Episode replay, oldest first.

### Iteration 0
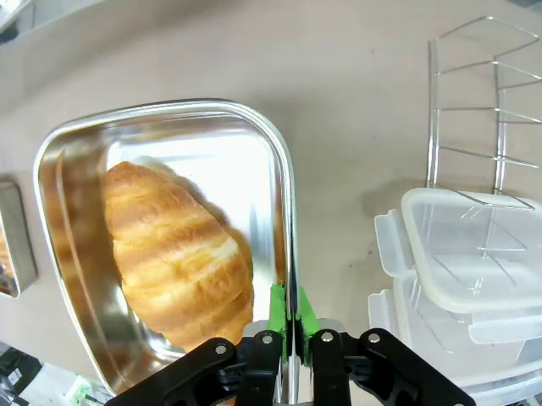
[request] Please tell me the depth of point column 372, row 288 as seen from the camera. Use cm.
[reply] 32.0 cm.
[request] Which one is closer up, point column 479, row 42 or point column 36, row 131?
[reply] Point column 479, row 42.

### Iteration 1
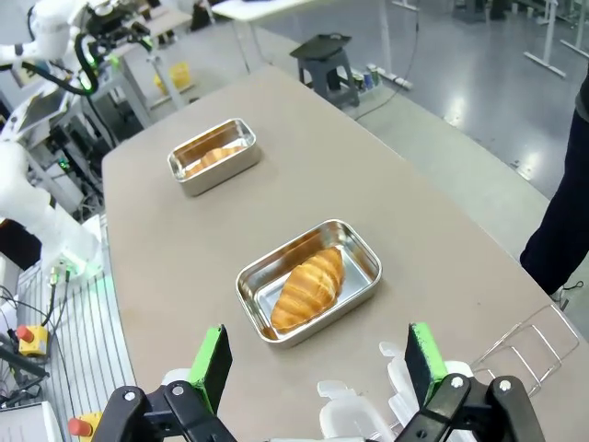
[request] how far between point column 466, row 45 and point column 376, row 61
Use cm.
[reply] 85.8 cm.

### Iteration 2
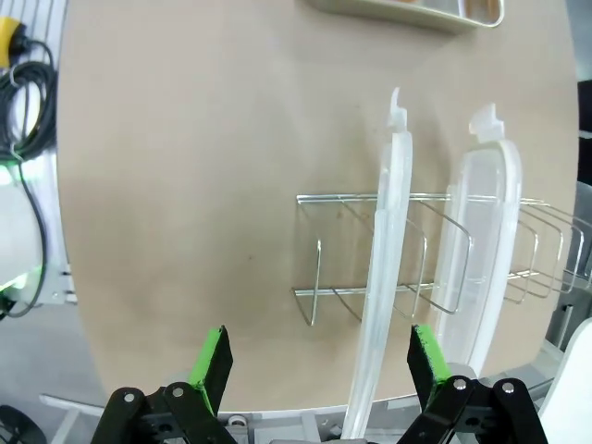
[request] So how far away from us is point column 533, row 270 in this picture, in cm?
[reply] 30.3 cm.
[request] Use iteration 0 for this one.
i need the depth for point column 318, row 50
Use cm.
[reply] 26.4 cm.

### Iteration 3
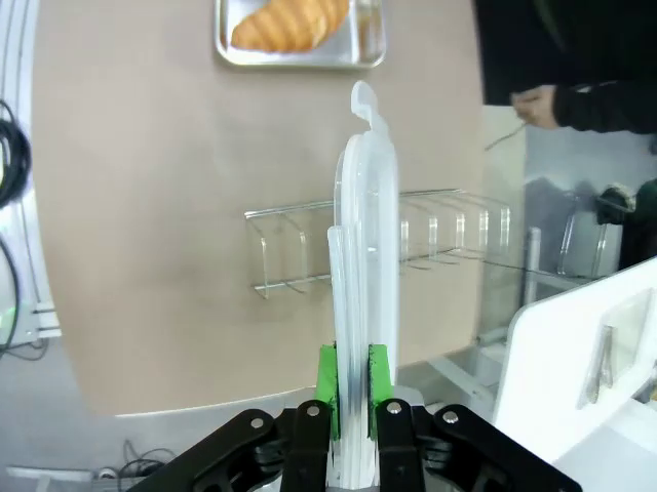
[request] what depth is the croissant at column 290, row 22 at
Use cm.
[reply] 31.8 cm.
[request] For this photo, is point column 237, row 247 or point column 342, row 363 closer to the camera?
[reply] Point column 342, row 363.
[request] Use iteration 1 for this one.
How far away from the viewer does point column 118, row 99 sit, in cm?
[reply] 244.0 cm.
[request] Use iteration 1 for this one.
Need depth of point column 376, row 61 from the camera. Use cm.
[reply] 234.4 cm.
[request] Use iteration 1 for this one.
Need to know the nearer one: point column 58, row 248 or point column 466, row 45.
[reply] Point column 58, row 248.
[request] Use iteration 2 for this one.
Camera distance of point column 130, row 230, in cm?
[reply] 29.1 cm.
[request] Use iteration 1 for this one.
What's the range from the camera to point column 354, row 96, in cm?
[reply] 205.0 cm.
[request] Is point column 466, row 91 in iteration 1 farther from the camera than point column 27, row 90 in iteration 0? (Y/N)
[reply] Y.
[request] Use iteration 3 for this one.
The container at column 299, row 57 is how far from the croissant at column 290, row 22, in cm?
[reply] 5.3 cm.
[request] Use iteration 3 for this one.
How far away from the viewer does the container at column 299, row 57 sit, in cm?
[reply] 36.9 cm.
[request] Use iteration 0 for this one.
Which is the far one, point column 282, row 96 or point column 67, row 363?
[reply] Point column 67, row 363.
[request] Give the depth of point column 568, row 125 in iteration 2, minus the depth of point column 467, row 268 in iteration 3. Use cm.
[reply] -21.9 cm.
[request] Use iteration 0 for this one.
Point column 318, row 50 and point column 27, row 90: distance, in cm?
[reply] 42.5 cm.
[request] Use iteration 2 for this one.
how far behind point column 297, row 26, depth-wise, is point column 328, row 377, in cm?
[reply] 7.3 cm.
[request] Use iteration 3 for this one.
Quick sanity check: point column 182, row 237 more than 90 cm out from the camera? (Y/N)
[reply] N.
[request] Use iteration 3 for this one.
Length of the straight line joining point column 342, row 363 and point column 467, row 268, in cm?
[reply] 40.6 cm.
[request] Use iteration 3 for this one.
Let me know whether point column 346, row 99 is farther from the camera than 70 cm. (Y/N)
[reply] N.
